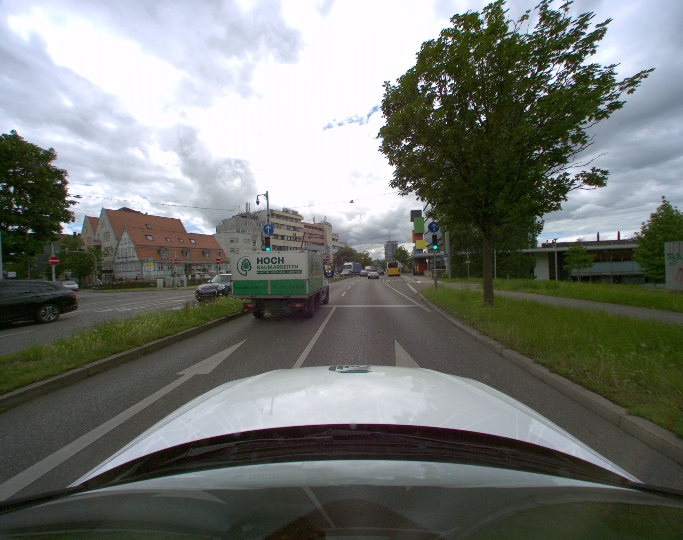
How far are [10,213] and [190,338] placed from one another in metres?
21.6

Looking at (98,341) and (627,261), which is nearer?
(98,341)

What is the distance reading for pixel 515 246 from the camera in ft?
86.4

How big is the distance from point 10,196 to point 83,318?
773 inches

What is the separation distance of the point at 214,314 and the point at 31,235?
2410 cm

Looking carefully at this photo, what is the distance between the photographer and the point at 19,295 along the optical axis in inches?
308

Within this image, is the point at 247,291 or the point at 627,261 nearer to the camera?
the point at 247,291

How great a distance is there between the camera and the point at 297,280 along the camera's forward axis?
6.41 metres

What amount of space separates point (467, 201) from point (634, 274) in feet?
158

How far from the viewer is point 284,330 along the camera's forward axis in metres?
6.66

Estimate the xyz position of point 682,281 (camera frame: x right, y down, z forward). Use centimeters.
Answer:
(1501, 57, 1139)

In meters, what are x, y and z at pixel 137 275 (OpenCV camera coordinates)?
(-39.01, 1.31, 47.83)

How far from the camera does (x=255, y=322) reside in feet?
24.8

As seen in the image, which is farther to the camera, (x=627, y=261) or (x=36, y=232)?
(x=627, y=261)

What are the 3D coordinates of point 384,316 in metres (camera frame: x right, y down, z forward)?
(1.25, 1.54, 8.27)

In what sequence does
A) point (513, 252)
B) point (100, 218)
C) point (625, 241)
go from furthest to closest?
point (100, 218) > point (625, 241) > point (513, 252)

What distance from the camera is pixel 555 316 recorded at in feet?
19.9

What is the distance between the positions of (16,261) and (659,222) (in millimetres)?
51231

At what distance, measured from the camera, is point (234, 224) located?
76.8 metres

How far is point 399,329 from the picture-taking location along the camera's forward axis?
6.52m

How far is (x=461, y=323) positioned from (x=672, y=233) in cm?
2963

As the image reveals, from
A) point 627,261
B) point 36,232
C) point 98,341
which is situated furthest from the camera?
point 627,261

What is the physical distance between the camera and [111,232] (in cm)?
5522
